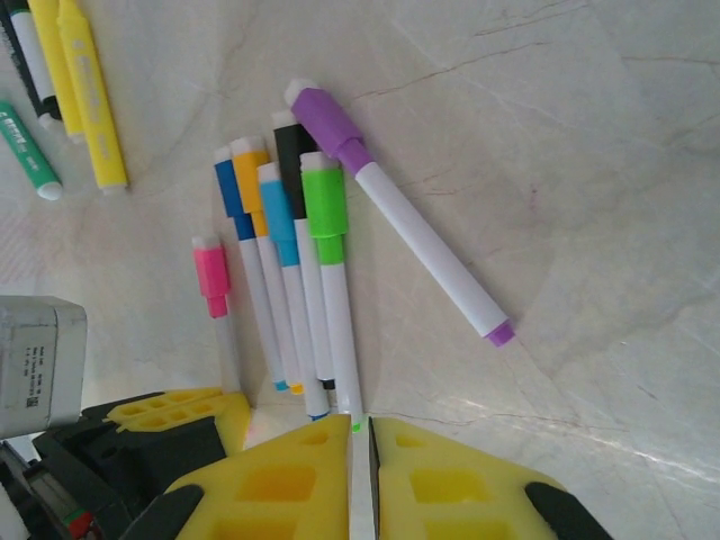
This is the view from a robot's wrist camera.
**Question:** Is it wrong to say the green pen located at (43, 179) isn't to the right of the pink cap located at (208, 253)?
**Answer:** no

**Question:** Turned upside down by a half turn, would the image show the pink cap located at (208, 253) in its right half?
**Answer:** yes

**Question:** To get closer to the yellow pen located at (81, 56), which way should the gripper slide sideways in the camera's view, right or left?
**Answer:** left

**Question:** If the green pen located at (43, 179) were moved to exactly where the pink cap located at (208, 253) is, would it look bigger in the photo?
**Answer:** yes

